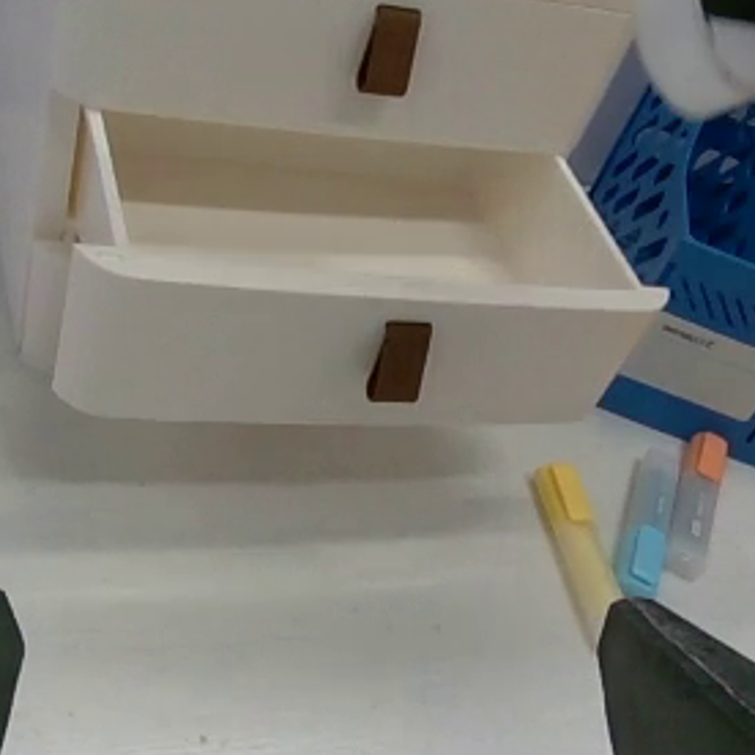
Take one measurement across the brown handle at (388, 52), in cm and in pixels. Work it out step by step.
Physical size ~ 3.5 cm
Endpoints: (380, 93), (398, 7)
Apparent size = sqrt((398 - 380)**2 + (93 - 7)**2) = 88 px
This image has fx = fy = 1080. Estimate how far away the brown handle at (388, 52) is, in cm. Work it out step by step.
Depth = focal length * physical size / apparent size = 1080 * 3.5 / 88 = 43.0 cm
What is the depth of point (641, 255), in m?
0.654
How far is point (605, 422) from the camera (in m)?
0.664
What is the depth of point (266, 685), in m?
0.468
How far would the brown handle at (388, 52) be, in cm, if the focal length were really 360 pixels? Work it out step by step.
Depth = focal length * physical size / apparent size = 360 * 3.5 / 88 = 14.3 cm
